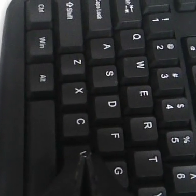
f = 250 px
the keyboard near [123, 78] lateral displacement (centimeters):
right: 2.4
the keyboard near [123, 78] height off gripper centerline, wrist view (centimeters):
up: 4.0
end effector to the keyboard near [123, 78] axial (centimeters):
5.0
